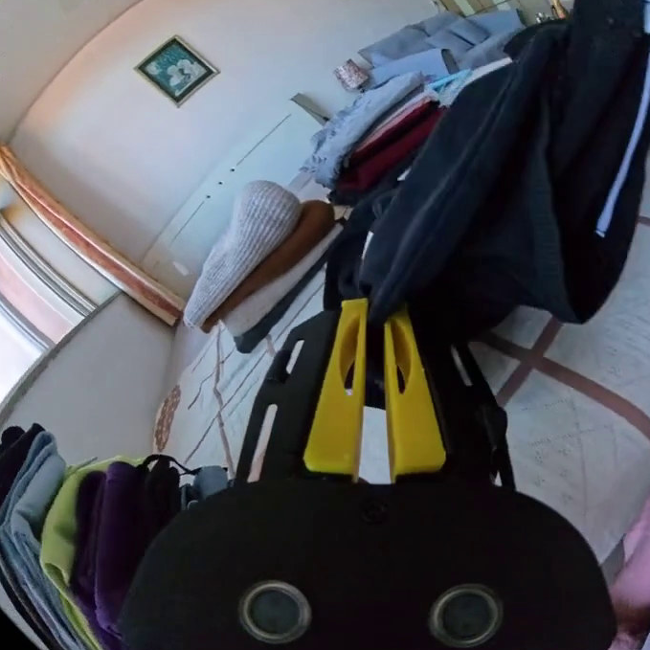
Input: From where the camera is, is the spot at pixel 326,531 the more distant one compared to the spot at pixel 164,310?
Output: no
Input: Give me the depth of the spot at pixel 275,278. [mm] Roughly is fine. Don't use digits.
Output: five hundred forty millimetres
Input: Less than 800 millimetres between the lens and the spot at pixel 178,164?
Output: no
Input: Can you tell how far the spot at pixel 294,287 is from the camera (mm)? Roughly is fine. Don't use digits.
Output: five hundred sixty-nine millimetres
